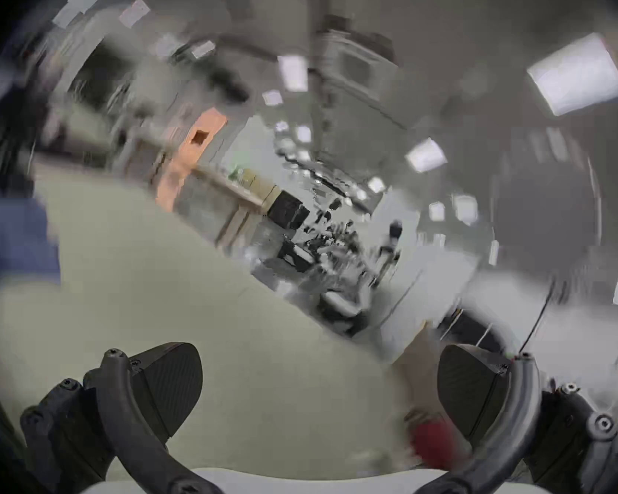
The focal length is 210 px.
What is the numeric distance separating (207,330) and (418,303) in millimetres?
3045

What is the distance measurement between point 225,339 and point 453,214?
7.135 metres

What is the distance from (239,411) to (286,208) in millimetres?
7800

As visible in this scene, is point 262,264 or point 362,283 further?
point 262,264

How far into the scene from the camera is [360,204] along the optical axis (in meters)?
7.797

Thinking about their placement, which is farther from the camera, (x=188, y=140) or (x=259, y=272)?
(x=188, y=140)

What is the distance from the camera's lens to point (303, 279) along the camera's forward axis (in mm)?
3790

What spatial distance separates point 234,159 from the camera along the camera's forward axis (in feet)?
21.750

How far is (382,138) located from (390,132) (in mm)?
490

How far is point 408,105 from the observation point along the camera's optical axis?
4044 millimetres

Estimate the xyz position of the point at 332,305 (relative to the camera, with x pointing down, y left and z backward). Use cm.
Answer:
(70.9, -28.3, -245.4)

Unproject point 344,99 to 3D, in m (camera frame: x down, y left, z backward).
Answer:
(-4.640, -1.042, -5.522)

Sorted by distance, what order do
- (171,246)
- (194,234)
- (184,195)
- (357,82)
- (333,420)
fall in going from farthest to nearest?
1. (184,195)
2. (357,82)
3. (194,234)
4. (171,246)
5. (333,420)

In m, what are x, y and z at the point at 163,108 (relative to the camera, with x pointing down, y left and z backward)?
(-4.460, 4.842, -4.817)

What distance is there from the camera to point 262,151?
7755mm

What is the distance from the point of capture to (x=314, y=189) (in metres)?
7.814

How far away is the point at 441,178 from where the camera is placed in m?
5.489

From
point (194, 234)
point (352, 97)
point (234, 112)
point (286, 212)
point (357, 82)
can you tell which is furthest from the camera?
point (286, 212)

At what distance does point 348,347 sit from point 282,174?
24.977 ft

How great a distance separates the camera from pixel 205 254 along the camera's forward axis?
92.5cm

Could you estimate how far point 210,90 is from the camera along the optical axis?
5724 millimetres

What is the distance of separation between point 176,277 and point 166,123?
7.640 m

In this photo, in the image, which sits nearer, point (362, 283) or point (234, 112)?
point (362, 283)
